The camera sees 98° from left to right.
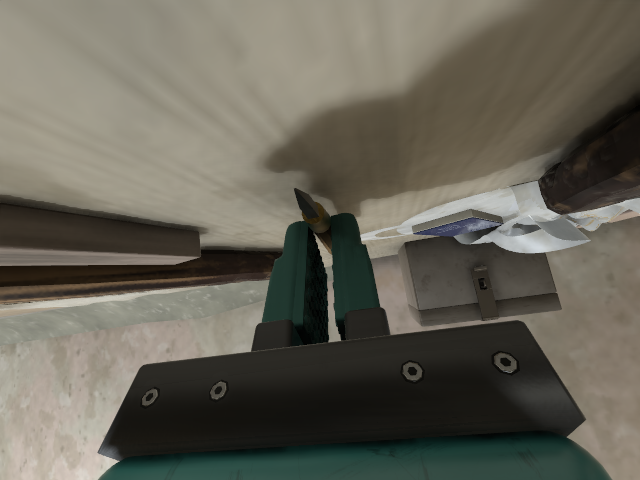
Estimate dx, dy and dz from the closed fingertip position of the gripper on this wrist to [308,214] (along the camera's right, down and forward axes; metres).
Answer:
(-0.008, -0.013, -0.032)

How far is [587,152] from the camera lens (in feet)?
0.355

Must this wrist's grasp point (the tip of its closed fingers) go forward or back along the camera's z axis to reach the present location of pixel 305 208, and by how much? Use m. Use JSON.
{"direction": "back", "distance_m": 0.039}

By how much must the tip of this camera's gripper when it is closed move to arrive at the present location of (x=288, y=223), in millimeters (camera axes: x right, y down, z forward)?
(-25, -15, 51)

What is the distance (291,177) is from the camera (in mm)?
111

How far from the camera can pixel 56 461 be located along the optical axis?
0.701 m

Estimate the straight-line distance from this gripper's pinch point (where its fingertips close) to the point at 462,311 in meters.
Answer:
0.280

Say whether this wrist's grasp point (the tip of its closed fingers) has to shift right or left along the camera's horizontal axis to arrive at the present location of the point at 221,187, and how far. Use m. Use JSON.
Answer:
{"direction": "left", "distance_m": 0.043}

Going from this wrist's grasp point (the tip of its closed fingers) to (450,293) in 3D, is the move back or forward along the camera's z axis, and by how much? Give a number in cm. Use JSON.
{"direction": "forward", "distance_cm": 21.2}

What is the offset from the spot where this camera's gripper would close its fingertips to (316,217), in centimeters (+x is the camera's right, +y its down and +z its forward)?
(-0.5, -1.3, -2.7)

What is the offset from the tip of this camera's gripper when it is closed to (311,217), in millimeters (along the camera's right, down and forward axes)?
(-7, -12, -28)

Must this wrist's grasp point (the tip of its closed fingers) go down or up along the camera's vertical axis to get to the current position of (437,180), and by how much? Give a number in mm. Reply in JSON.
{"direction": "up", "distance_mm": 34}

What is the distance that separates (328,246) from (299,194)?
6.6 cm

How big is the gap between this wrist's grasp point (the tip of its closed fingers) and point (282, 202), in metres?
0.033

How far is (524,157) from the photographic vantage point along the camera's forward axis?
127 mm

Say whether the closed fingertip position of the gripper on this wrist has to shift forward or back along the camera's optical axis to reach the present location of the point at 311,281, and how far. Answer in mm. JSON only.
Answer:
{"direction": "back", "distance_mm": 29}

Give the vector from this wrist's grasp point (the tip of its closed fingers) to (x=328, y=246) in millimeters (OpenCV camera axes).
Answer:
(0, -1, 15)

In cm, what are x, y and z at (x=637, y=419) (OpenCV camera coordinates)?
(50.3, 28.4, 43.9)
